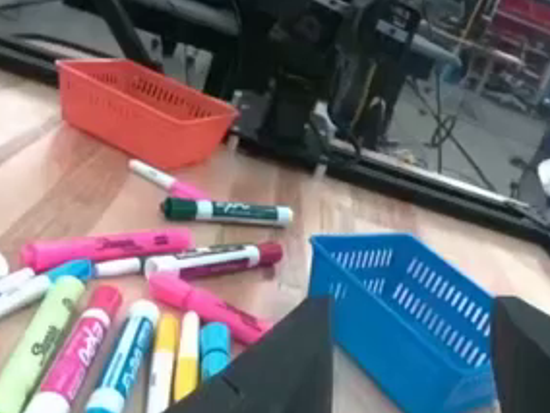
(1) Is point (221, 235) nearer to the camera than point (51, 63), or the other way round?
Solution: Point (221, 235).
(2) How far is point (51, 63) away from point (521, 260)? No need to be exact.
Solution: Approx. 59 cm.
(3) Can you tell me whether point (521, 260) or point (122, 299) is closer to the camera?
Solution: Point (122, 299).
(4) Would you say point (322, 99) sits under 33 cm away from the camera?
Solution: No.
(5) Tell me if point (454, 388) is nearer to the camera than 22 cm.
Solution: No.
